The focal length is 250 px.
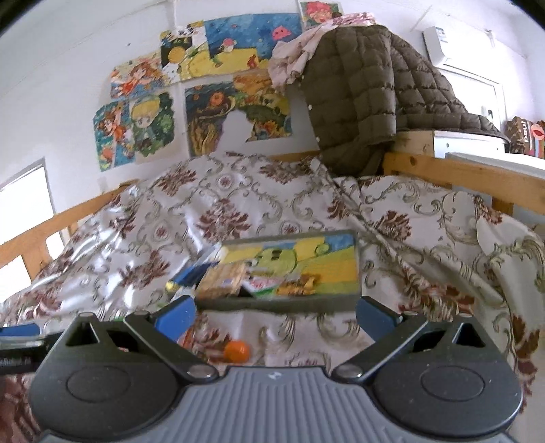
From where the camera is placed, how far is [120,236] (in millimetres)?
686

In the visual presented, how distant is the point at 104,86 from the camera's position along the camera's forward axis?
98.2 cm

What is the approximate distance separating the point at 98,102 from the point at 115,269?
113.3cm

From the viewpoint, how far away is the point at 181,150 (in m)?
1.175

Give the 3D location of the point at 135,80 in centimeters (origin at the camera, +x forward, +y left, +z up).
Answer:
(100.3, 75.0, 83.6)

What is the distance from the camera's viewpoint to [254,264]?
0.574m

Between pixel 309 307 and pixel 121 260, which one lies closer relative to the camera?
pixel 309 307

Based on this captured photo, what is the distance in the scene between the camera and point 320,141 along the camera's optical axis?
96.8 centimetres

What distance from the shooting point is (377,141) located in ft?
2.238

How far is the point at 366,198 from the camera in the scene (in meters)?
0.679

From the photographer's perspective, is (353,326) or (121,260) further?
(121,260)

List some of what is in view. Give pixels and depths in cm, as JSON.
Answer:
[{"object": "small orange ball", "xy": [236, 351], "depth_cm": 31.4}]

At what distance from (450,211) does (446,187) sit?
99 millimetres

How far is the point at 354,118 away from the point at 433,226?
55.0cm

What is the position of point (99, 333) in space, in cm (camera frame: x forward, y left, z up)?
(6.2, 5.6, -3.1)

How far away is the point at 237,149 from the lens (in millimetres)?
1209

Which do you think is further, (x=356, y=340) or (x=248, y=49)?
(x=248, y=49)

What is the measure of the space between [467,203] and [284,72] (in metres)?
0.958
